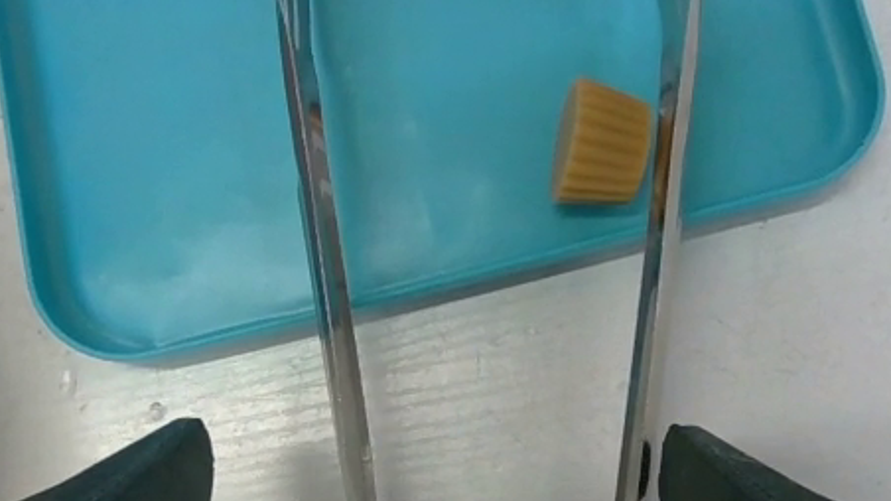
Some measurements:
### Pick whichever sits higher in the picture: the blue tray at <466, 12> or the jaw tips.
the blue tray at <466, 12>

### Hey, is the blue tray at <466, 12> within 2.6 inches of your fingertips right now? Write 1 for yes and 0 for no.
0

